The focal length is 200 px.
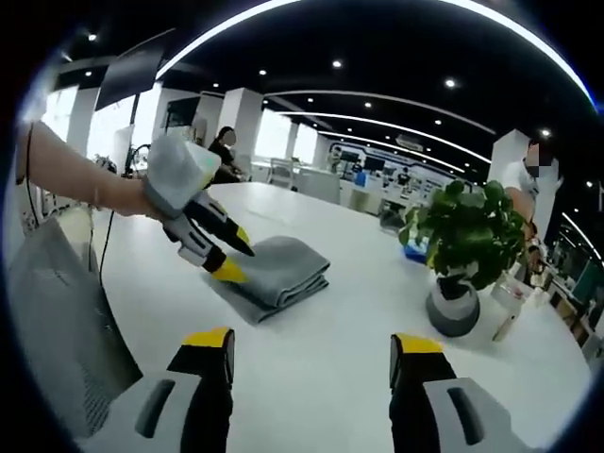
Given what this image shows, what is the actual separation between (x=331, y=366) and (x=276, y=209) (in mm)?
740

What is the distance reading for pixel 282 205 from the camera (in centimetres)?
96.8

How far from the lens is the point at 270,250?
1.289 ft

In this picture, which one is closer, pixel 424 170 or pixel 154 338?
pixel 154 338

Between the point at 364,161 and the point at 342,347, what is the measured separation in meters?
6.01

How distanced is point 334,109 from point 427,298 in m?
5.59

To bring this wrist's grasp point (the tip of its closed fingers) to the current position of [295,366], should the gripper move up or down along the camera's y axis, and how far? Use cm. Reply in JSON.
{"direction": "down", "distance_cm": 10.3}

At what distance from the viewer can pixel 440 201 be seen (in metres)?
0.43

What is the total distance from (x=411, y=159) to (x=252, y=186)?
5326 millimetres

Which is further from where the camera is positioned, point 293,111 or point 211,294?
point 293,111

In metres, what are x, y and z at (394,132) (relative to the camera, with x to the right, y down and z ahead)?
(2.508, -3.122, 4.859)

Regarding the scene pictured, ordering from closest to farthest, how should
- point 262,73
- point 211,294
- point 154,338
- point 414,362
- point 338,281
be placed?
1. point 414,362
2. point 154,338
3. point 211,294
4. point 338,281
5. point 262,73

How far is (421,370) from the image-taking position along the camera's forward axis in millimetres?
61

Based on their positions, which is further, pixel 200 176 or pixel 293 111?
pixel 293 111

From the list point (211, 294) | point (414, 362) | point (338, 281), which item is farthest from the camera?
point (338, 281)

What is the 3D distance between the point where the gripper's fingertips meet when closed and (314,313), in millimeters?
198

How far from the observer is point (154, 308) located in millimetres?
223

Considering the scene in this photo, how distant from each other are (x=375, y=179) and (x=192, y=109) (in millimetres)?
3073

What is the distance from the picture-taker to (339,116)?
4800 millimetres

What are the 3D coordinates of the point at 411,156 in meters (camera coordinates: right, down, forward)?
(2.972, -2.425, 4.932)

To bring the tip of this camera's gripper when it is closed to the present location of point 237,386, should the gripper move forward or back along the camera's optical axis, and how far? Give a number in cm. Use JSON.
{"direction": "forward", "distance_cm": 3.7}

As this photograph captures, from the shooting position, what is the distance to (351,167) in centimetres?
536.7

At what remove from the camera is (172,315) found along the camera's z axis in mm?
225

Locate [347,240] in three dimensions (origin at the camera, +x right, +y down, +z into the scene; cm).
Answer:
(13.4, 0.4, 68.5)

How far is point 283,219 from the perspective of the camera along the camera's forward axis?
0.76 meters

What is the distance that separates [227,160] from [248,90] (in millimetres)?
2577

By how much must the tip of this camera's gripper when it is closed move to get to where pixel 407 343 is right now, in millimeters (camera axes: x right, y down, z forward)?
(39, -1, -44)
